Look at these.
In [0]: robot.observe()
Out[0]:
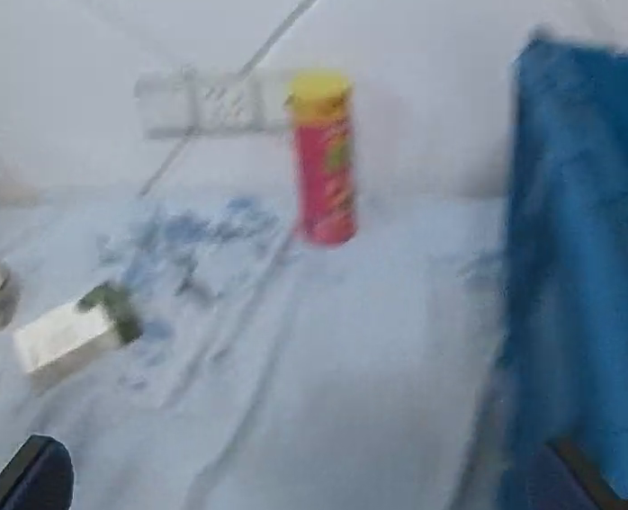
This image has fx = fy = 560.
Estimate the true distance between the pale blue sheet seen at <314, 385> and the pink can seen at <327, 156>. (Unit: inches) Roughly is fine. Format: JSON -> {"answer_in": 10}
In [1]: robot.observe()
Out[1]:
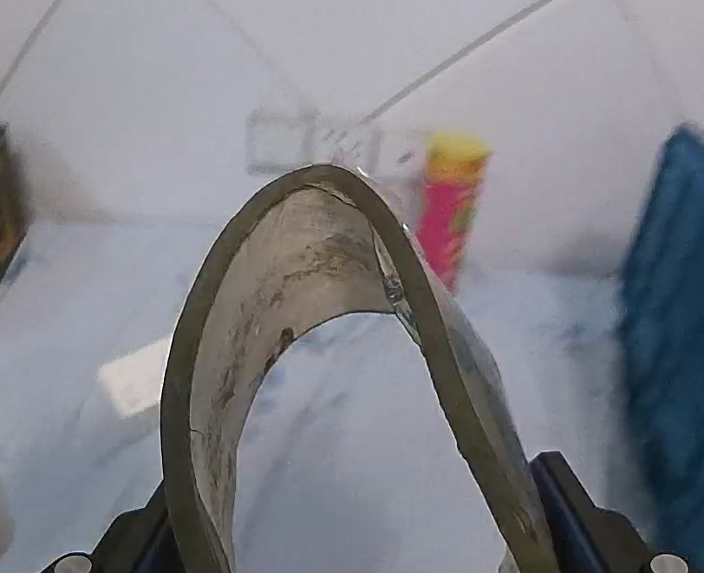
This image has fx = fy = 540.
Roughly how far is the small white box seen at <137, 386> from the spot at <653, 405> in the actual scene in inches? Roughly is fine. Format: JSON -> {"answer_in": 19}
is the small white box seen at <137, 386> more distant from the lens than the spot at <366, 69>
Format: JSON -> {"answer": false}
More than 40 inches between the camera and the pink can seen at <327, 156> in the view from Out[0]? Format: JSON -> {"answer": false}
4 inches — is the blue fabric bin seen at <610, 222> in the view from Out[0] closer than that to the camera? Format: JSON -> {"answer": false}
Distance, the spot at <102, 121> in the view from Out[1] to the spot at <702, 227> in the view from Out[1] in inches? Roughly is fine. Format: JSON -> {"answer_in": 29}
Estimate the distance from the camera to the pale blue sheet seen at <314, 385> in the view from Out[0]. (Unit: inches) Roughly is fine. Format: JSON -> {"answer_in": 21}
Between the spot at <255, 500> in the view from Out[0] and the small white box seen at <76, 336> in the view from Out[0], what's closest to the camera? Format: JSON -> {"answer": "spot at <255, 500> in the view from Out[0]"}
